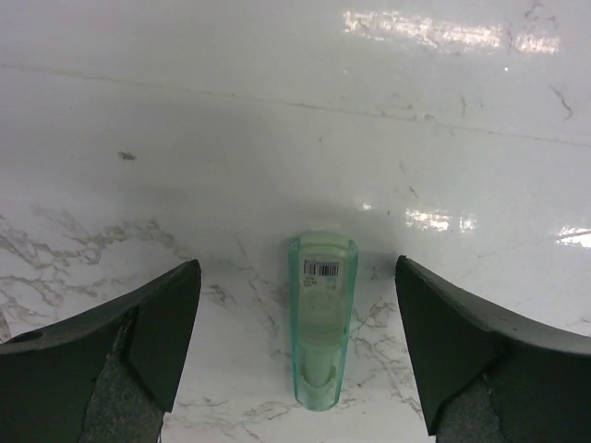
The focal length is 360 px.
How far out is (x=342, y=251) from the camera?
0.137m

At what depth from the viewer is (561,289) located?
15.4cm

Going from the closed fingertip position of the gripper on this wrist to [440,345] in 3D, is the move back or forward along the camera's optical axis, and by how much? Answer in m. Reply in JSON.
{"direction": "back", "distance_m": 0.047}

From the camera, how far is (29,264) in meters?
0.155

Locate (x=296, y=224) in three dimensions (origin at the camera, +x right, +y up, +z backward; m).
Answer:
(-0.002, -0.001, -0.146)

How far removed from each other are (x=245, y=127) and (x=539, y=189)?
0.381 feet

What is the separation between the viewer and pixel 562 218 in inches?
5.64

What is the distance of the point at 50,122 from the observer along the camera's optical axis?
135 millimetres

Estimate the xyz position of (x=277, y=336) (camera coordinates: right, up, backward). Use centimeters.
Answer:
(-1.1, -5.1, -16.4)

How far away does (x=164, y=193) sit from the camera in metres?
0.143

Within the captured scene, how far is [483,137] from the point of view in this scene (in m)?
0.134

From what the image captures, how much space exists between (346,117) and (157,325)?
94mm

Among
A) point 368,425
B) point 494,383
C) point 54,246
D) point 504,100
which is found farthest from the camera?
point 368,425

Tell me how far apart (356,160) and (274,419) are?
0.134 m

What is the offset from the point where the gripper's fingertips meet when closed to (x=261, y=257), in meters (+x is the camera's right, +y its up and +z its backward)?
(-0.015, 0.004, -0.002)

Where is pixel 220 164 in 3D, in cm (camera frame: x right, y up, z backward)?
(-3.1, 2.2, -13.9)

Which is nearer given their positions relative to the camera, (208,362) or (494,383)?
(494,383)

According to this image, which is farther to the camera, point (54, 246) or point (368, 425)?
point (368, 425)

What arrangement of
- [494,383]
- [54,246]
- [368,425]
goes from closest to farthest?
[494,383] → [54,246] → [368,425]

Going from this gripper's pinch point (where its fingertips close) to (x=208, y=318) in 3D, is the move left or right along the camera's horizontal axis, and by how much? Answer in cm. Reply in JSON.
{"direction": "left", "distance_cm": 4.0}

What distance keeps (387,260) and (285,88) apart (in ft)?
0.260

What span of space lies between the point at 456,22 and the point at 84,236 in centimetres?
16.4

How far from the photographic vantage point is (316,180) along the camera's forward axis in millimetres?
140

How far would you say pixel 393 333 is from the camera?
162 millimetres

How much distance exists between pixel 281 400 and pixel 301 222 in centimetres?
9.2

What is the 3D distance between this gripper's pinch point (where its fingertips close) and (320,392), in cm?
6.0
